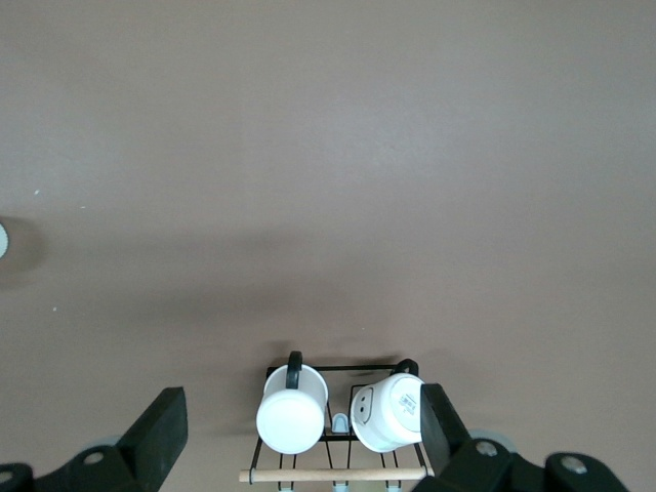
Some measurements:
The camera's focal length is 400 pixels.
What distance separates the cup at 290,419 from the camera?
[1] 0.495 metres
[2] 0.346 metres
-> [1]
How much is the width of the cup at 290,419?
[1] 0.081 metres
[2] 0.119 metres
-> [1]
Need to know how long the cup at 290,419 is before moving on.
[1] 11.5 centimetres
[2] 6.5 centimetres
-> [1]
